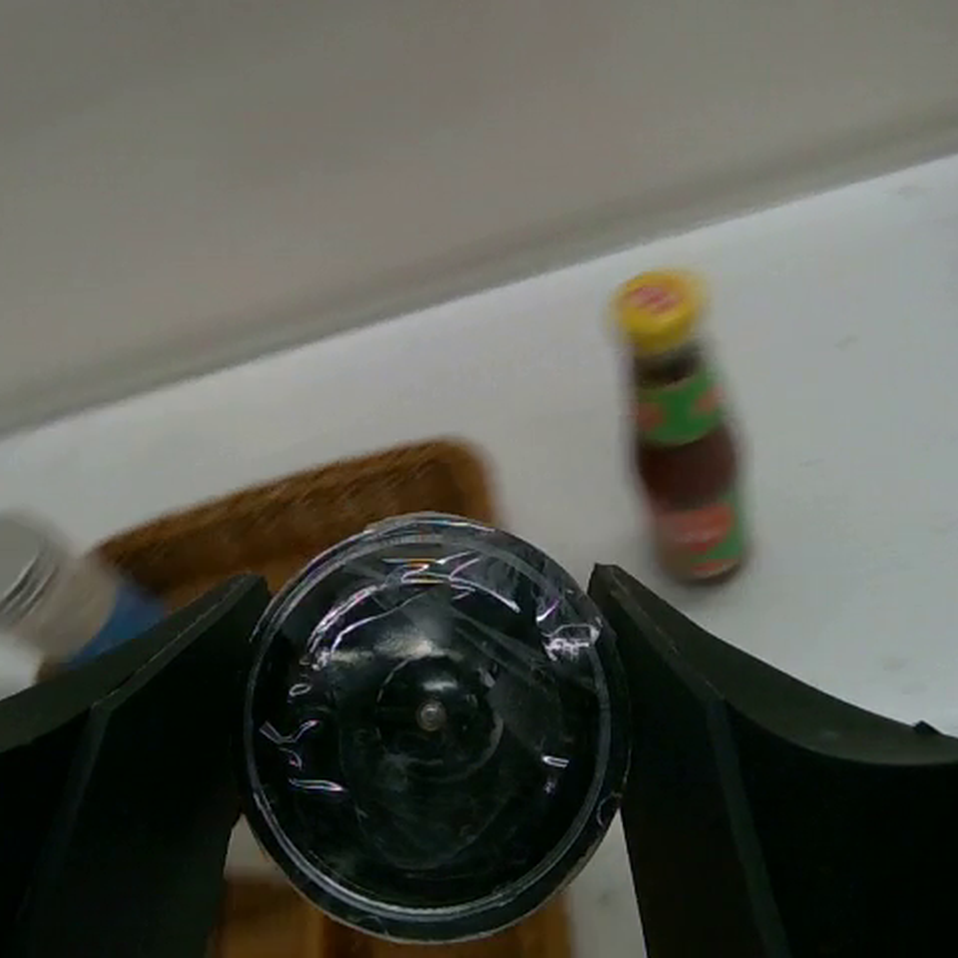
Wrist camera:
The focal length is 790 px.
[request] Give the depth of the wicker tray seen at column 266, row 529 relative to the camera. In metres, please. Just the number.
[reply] 0.485
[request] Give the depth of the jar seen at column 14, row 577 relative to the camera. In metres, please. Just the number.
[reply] 0.382
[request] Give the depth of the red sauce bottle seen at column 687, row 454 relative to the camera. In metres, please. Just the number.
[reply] 0.337
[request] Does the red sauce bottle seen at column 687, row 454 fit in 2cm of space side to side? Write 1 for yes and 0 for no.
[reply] 0
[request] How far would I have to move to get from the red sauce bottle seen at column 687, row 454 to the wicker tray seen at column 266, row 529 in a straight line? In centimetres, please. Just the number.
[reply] 26.5
